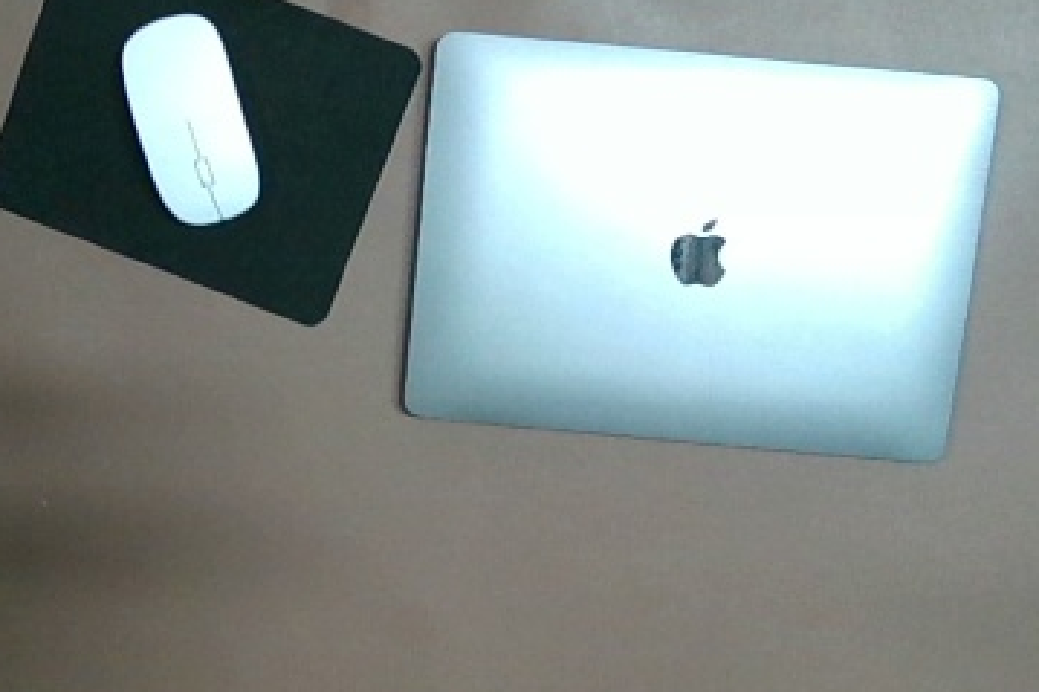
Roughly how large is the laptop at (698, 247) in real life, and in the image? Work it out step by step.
True size ≈ 30.1 cm
Edge pixels: (421, 222), (972, 272)
Apparent size = sqrt((972 - 421)^2 + (272 - 222)^2) = 553 px
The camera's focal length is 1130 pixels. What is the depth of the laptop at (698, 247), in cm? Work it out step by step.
Distance from the camera = focal length * true size / apparent size = 1130 * 30.1 / 553 = 61.5 cm
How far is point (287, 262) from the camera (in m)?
0.63
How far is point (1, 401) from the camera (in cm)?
64.7
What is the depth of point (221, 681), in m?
0.66
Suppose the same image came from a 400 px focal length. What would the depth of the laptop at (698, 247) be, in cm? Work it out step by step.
Distance from the camera = focal length * true size / apparent size = 400 * 30.1 / 553 = 21.8 cm
